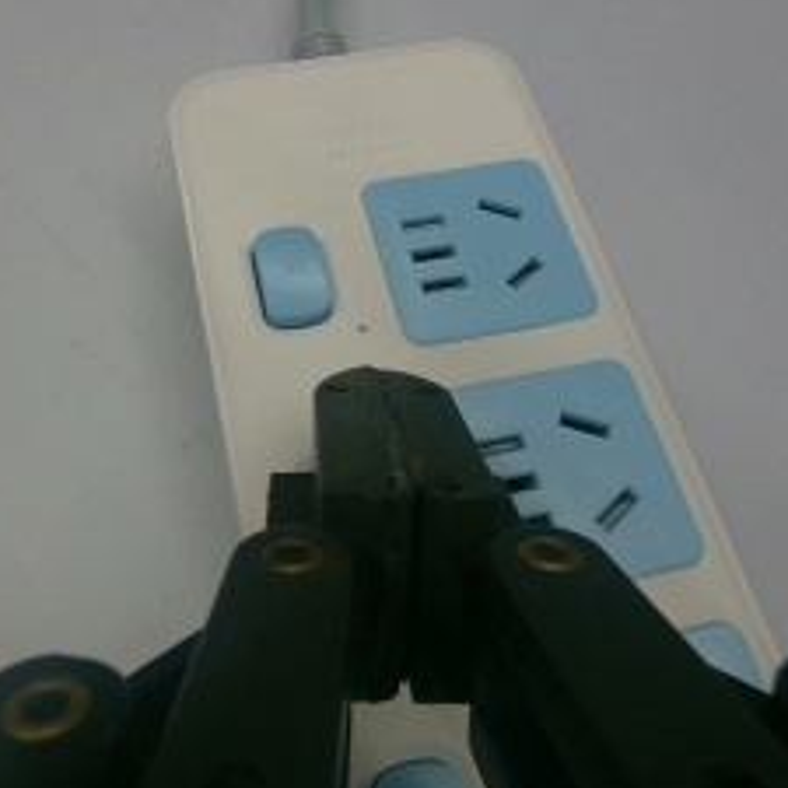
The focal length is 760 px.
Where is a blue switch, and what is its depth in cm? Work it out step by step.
Pixel: (292, 274)
Edges: (258, 283), (327, 272)
Size in pixels = √((327 - 258)² + (283 - 272)²) = 70 px
Real size ≈ 1.2 cm
Distance = focal length × real size / size in pixels = 760 × 1.2 / 70 = 13.0 cm
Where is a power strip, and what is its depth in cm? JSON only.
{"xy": [267, 166], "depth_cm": 13.9}
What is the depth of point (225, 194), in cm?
13.6
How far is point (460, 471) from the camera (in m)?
0.078
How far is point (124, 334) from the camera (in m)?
0.157
